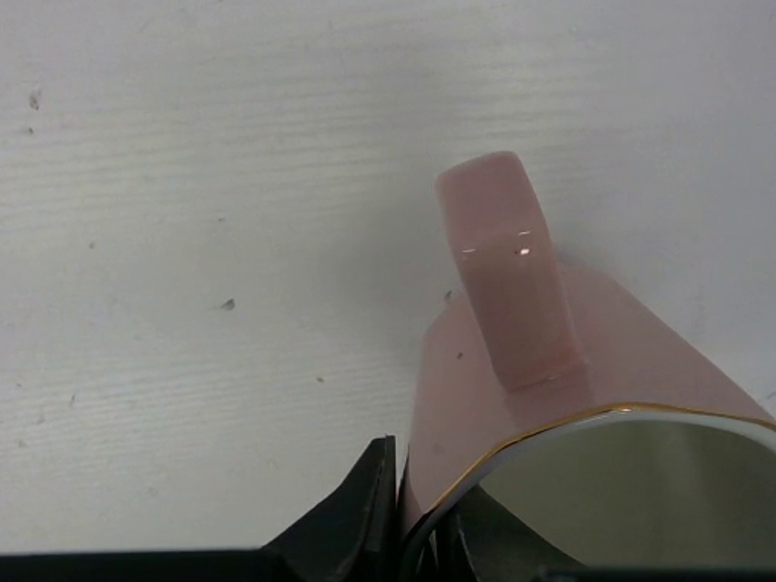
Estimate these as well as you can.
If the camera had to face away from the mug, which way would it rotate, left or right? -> left
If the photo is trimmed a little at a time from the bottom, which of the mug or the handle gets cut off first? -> the mug
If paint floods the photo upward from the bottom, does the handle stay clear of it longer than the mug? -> yes
